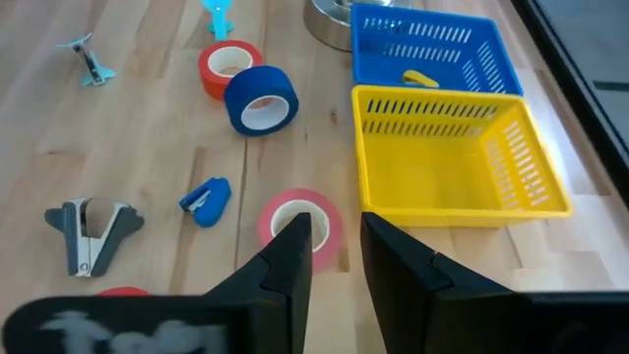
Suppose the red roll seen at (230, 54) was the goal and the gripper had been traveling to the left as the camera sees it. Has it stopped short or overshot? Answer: stopped short
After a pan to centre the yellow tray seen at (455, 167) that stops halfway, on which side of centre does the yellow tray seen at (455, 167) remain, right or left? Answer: right
